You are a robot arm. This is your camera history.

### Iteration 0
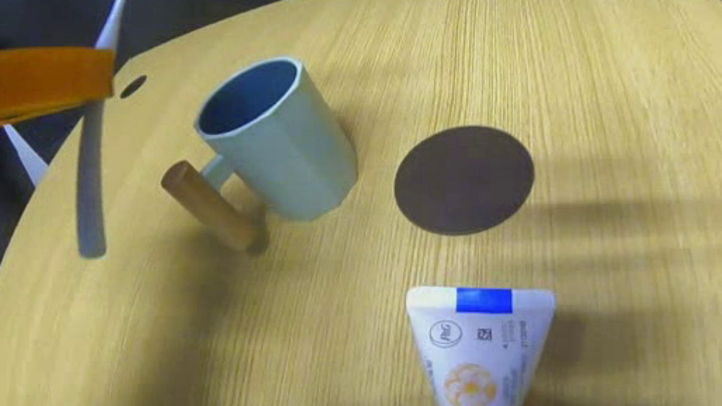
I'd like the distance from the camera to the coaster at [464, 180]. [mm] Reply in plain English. The camera sees the coaster at [464, 180] at a depth of 271 millimeters.

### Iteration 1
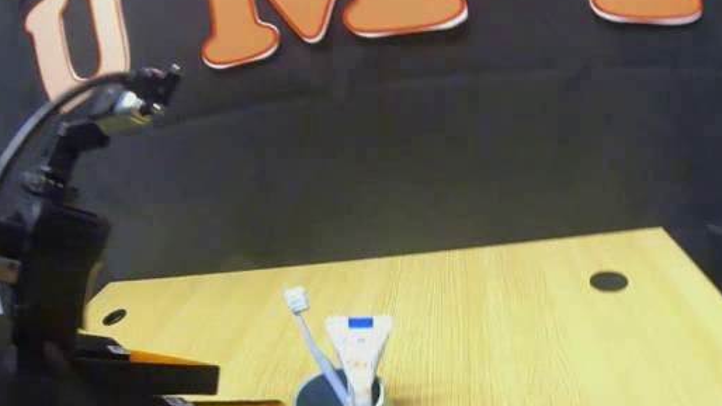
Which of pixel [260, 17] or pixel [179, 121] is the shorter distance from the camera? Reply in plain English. Comparing how far pixel [260, 17] and pixel [179, 121] are from the camera, the nearer is pixel [260, 17].
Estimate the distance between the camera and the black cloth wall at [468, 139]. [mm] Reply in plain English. In this image, the depth of the black cloth wall at [468, 139] is roughly 577 millimeters.
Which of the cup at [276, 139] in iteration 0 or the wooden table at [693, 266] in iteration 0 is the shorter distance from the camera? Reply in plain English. Of the cup at [276, 139] in iteration 0 and the wooden table at [693, 266] in iteration 0, nearest the camera position is the wooden table.
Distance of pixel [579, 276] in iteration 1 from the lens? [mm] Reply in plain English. Pixel [579, 276] in iteration 1 is at a depth of 522 millimeters.
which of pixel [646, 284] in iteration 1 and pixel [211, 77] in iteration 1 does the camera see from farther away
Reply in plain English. Measured from the camera, the farther of pixel [646, 284] in iteration 1 and pixel [211, 77] in iteration 1 is pixel [211, 77] in iteration 1.
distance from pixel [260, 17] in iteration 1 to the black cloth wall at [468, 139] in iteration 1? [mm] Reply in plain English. Pixel [260, 17] in iteration 1 and the black cloth wall at [468, 139] in iteration 1 sit about 339 millimeters from each other.
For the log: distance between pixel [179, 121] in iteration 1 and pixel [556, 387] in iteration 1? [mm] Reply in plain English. From pixel [179, 121] in iteration 1 to pixel [556, 387] in iteration 1 it is 645 millimeters.
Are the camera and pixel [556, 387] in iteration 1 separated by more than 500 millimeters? nope
